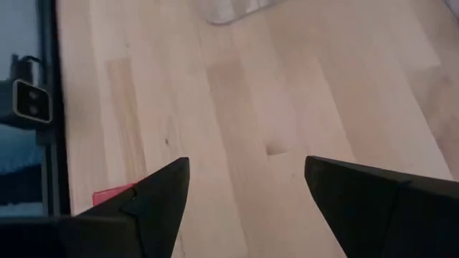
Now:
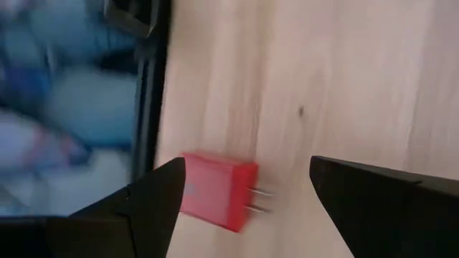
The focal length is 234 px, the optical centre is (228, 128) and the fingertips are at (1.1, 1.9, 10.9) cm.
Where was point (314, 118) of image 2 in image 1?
[174, 142]
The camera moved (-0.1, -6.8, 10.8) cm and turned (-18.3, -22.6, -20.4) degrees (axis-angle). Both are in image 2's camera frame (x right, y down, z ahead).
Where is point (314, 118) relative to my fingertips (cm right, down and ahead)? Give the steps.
Same point in image 1: (174, 142)
Lens distortion: small
With the camera's turn undone = (174, 142) rotated by (18.3, 22.6, 20.4) degrees = (278, 63)
Disparity in y = 63 − 118 = -55 px
Pixels from centre = 63 − 128 = -65 px
Depth = (focal length × move down − pixels from centre × move ahead) / disparity = (234 × (-6.8) − (-65) × 10.8) / (-55) = (-1591.2 − (-702)) / (-55) = -889.2 / (-55) = 16.2 cm
Right of the camera = (x − centre x) × depth / focal length = (314 − 228) × 16.2 / 234 = 6.0 cm
Down from the camera = (y − centre y) × depth / focal length = (118 − 128) × 16.2 / 234 = -0.7 cm
From the fingertips = (right, down, depth) − fingertips = (6.0, -0.7, 16.2) − (1.1, 1.9, 10.9) = (4.9, -2.6, 5.3) cm
Would closing now pinch that exact spot? no
